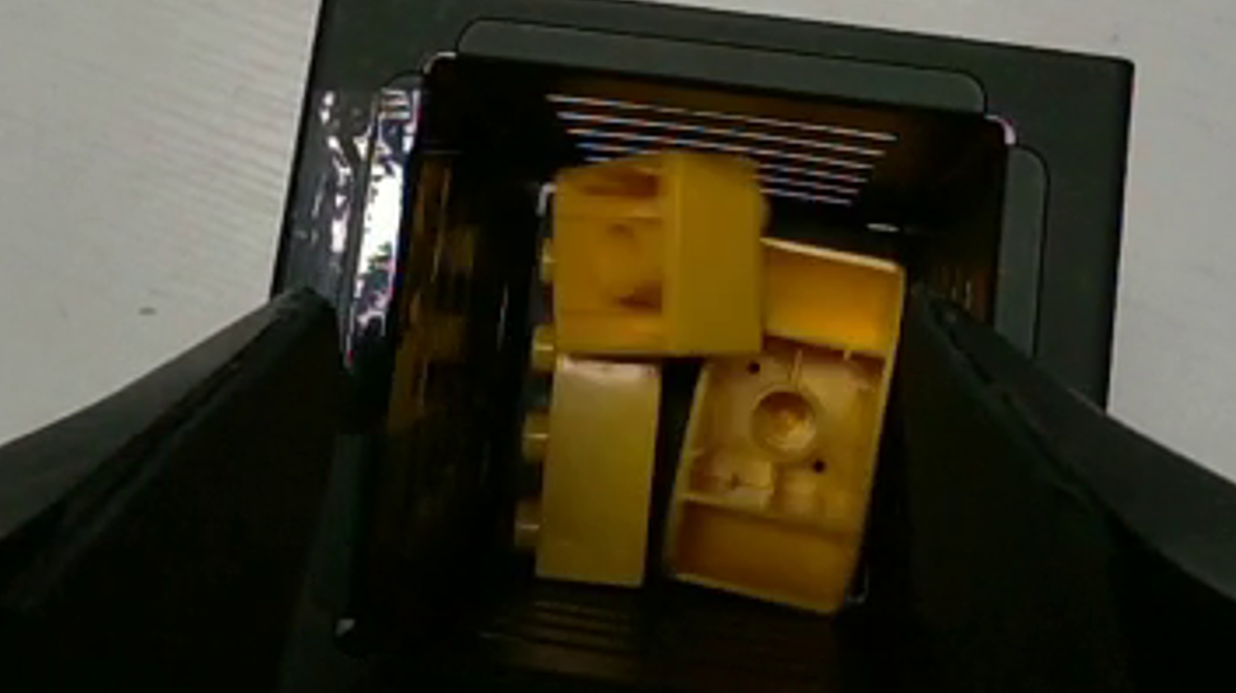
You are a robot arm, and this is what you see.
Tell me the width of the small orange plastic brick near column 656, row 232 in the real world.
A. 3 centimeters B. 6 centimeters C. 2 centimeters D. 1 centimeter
A
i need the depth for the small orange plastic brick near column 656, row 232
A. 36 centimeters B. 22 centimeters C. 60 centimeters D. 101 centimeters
B
